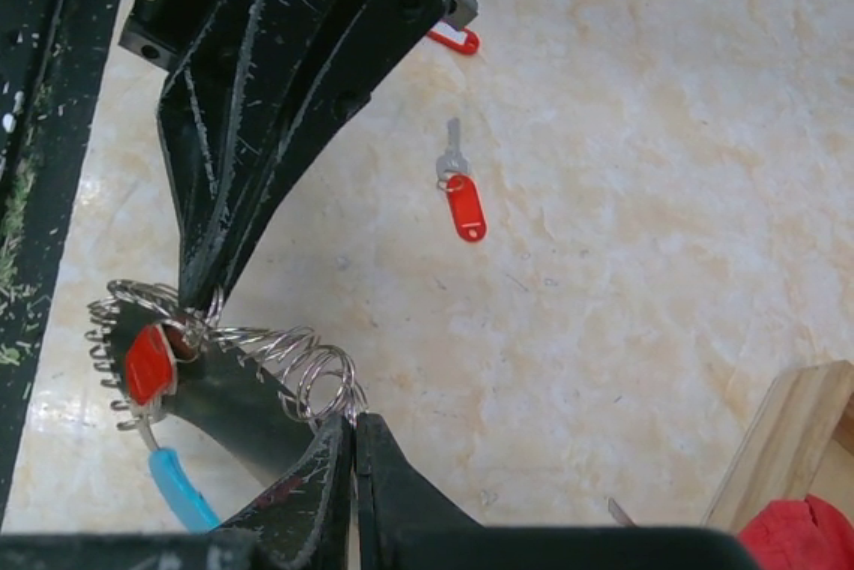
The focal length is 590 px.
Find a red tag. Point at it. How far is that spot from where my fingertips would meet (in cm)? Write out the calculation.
Where the fingertips would meet: at (359, 428), depth ≈ 14.9 cm
Red tag: at (459, 186), depth ≈ 40.2 cm
Ahead = object depth − fingertip depth = 40.2 − 14.9 = 25.3 cm
Right of the fingertips ≈ 6.2 cm
Down from the fingertips ≈ -13.1 cm
Straight-line distance = √(ahead² + right² + down²) = √(25.3² + 6.2² + (-13.1)²) = 29.2 cm
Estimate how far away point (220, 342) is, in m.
0.192
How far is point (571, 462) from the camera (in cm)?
37.7
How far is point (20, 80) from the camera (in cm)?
35.7
